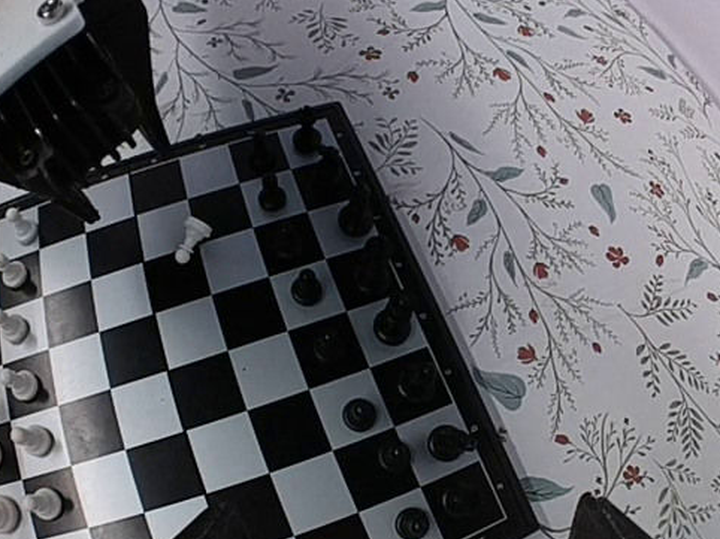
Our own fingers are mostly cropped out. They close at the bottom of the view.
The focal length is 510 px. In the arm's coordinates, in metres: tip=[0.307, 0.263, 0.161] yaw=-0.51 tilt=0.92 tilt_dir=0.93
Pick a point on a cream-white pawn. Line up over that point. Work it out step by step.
Cream-white pawn: at (0, 514)
Going straight down, the gripper lands at: (358, 518)
Gap right in the image ≈ -0.176 m
Gap up in the image ≈ -0.018 m
Image right, in the arm's axes = (cos(yaw), sin(yaw)) = (cos(-0.51), sin(-0.51)) = (0.873, -0.488)
Image up, in the arm's axes = (-sin(yaw), cos(yaw)) = (0.488, 0.873)
Move = gap right * image right + gap up * image up = -0.176 * (0.873, -0.488) + (-0.018) * (0.488, 0.873) = (-0.162, 0.070) m
Goal = tip + move = (0.307, 0.263) + (-0.162, 0.070) = (0.145, 0.333) m
Distance to move = sqrt((-0.162)^2 + 0.070^2) = 0.176 m
Lined up before moving (within 0.02 m)? 0.176 >= 0.02, so no
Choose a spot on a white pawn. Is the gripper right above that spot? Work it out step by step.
White pawn: at (14, 327)
Going straight down, the gripper lands at: (358, 518)
Gap right in the image ≈ -0.186 m
Gap up in the image ≈ 0.078 m
Image right, in the arm's axes = (cos(yaw), sin(yaw)) = (cos(-0.51), sin(-0.51)) = (0.873, -0.488)
Image up, in the arm's axes = (-sin(yaw), cos(yaw)) = (0.488, 0.873)
Move = gap right * image right + gap up * image up = -0.186 * (0.873, -0.488) + 0.078 * (0.488, 0.873) = (-0.124, 0.159) m
Goal = tip + move = (0.307, 0.263) + (-0.124, 0.159) = (0.183, 0.422) m
Distance to move = sqrt((-0.124)^2 + 0.159^2) = 0.202 m
Lined up (within 0.02 m)? 0.202 >= 0.02, so no
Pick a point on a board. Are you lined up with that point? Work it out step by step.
Board: at (190, 394)
Going straight down, the gripper lands at: (358, 518)
Gap right in the image ≈ -0.081 m
Gap up in the image ≈ 0.055 m
Image right, in the arm's axes = (cos(yaw), sin(yaw)) = (cos(-0.51), sin(-0.51)) = (0.873, -0.488)
Image up, in the arm's axes = (-sin(yaw), cos(yaw)) = (0.488, 0.873)
Move = gap right * image right + gap up * image up = -0.081 * (0.873, -0.488) + 0.055 * (0.488, 0.873) = (-0.044, 0.088) m
Goal = tip + move = (0.307, 0.263) + (-0.044, 0.088) = (0.263, 0.351) m
Distance to move = sqrt((-0.044)^2 + 0.088^2) = 0.098 m
Lined up (within 0.02 m)? 0.098 >= 0.02, so no
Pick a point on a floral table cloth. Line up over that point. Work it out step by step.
Floral table cloth: at (644, 305)
Going straight down, the gripper lands at: (358, 518)
Gap right in the image ≈ 0.184 m
Gap up in the image ≈ 0.119 m
Image right, in the arm's axes = (cos(yaw), sin(yaw)) = (cos(-0.51), sin(-0.51)) = (0.873, -0.488)
Image up, in the arm's axes = (-sin(yaw), cos(yaw)) = (0.488, 0.873)
Move = gap right * image right + gap up * image up = 0.184 * (0.873, -0.488) + 0.119 * (0.488, 0.873) = (0.219, 0.014) m
Goal = tip + move = (0.307, 0.263) + (0.219, 0.014) = (0.526, 0.277) m
Distance to move = sqrt(0.219^2 + 0.014^2) = 0.219 m
Lined up before moving (within 0.02 m)? 0.219 >= 0.02, so no
